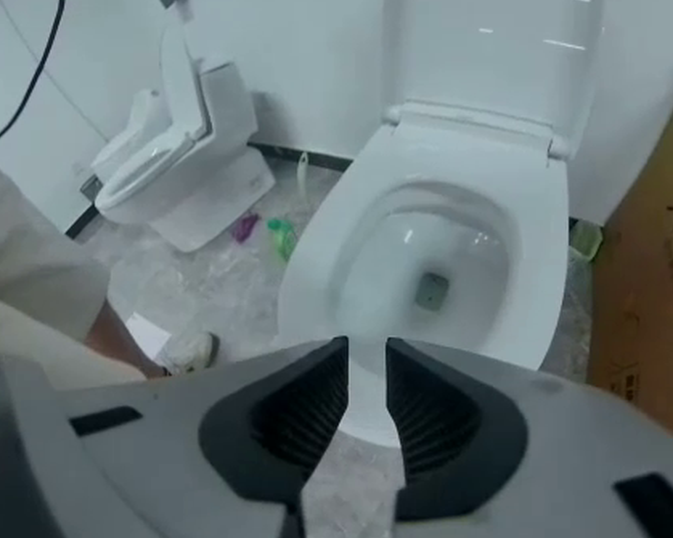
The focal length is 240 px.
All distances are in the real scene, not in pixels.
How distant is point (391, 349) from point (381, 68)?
0.515 m

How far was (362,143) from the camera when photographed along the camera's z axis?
3.093ft

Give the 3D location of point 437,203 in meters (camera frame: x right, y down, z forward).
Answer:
(0.209, -0.133, 0.460)

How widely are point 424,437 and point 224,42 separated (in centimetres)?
150.9

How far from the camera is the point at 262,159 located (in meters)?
1.130

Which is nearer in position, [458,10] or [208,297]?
[458,10]

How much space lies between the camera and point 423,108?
409mm

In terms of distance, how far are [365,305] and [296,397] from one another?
0.372m

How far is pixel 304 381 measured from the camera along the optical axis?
8.9 cm

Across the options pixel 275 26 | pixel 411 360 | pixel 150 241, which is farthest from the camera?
pixel 150 241

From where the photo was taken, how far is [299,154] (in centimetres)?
123.9

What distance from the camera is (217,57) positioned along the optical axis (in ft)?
2.283

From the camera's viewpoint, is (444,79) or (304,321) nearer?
(304,321)

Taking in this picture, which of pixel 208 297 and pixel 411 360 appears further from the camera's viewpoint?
pixel 208 297

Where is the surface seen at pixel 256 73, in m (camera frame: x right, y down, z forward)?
(-0.415, -0.907, 0.914)

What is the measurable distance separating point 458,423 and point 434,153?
1.557 feet

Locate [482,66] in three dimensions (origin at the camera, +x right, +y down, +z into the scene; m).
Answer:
(0.261, -0.362, 0.297)

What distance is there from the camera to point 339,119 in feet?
2.945

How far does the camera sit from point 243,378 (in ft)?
0.268

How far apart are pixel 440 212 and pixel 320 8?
2.585 feet

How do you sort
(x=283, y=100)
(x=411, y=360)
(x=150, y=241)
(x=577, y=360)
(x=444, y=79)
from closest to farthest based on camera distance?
(x=411, y=360) → (x=444, y=79) → (x=577, y=360) → (x=283, y=100) → (x=150, y=241)

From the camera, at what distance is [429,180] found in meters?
0.408

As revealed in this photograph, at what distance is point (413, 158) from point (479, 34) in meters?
0.270
